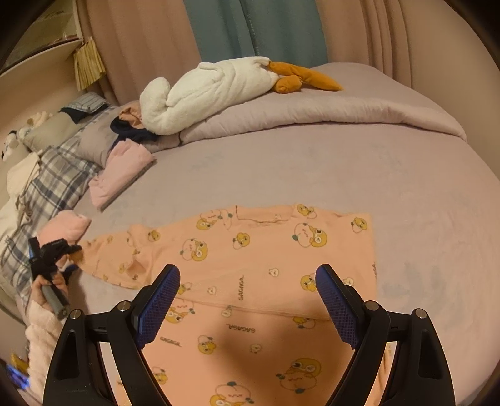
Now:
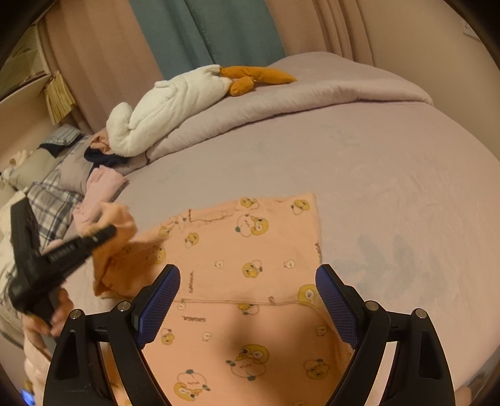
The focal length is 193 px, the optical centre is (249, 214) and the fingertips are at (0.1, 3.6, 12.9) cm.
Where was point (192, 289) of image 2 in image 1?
[242, 297]
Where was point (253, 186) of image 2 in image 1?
[306, 193]
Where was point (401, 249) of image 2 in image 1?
[437, 280]
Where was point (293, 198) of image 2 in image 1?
[352, 215]
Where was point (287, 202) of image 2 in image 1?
[346, 218]
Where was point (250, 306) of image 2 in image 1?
[306, 320]
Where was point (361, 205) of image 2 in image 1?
[409, 232]
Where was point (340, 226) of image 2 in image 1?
[392, 250]
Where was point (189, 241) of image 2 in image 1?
[238, 241]
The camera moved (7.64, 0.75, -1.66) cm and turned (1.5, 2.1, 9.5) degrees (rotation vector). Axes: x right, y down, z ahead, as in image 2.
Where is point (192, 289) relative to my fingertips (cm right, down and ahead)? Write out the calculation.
Same point in image 1: (242, 297)
Lens distortion: too large to triangulate
Estimated depth ~ 23.9 cm
Right of the camera ~ -7.7 cm
Down from the camera ~ 10.2 cm
From the fingertips = (right, down, depth) - fingertips = (-7.7, 10.2, 23.9) - (0.1, 3.6, 12.9) = (-7.8, 6.6, 11.0) cm
Is that point where the fingertips would close? no
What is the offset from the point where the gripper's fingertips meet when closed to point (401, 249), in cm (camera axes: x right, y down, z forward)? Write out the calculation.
Same point in image 1: (437, 280)
Lens distortion: too large to triangulate
Estimated depth ~ 18.2 cm
Right of the camera ~ 18.9 cm
Down from the camera ~ 4.4 cm
From the fingertips = (right, down, depth) - fingertips = (18.9, 4.4, 18.2) - (0.1, 3.6, 12.9) = (18.8, 0.8, 5.3) cm
Is that point where the fingertips would close? no
